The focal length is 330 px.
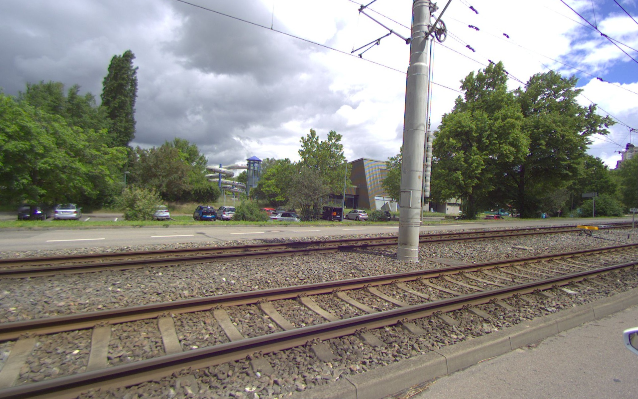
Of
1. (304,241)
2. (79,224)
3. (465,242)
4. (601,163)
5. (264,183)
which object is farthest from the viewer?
(601,163)

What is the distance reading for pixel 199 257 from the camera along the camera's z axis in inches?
274

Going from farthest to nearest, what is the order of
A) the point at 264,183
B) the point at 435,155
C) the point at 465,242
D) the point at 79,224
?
the point at 264,183, the point at 435,155, the point at 79,224, the point at 465,242

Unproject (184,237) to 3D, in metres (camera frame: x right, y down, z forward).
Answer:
(-4.58, 1.15, 10.92)

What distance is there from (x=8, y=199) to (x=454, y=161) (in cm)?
4363

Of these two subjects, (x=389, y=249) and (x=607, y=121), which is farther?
(x=607, y=121)

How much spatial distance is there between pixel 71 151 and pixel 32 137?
241 cm

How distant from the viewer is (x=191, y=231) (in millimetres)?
13018

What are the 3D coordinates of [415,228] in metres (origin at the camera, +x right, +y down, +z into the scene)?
(2.31, 0.62, 8.07)

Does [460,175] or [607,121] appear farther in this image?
[607,121]

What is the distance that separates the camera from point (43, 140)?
16.5 meters

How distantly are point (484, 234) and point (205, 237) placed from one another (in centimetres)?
1060

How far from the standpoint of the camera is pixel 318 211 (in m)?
27.7

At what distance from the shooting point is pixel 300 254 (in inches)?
304

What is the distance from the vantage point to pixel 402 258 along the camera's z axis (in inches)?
310

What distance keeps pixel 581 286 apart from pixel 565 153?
1225 inches

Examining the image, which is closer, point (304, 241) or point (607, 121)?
point (304, 241)

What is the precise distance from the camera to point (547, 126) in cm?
2994

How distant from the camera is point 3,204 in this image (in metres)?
32.1

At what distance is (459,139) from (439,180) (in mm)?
3486

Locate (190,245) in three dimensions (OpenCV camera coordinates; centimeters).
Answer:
(-345, 110, 864)

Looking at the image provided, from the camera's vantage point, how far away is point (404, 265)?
739 cm

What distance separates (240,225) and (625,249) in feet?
50.3
